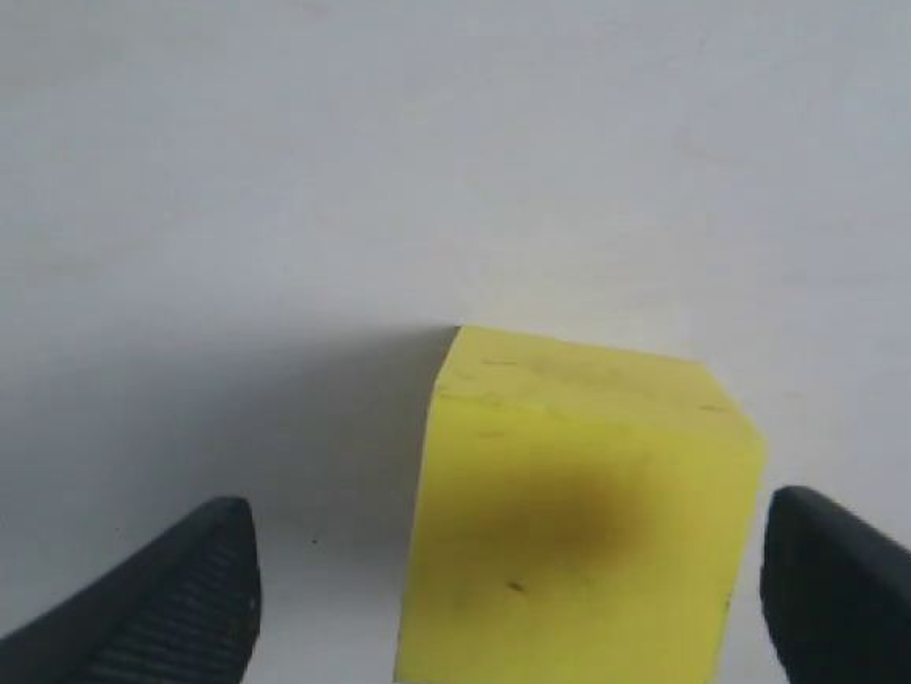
1. what's the side-to-side gap from the fingers to the large cube
right: 1.5 cm
2. Tell me how much farther the gripper must advance to line up with the large cube.
roughly 2.1 cm
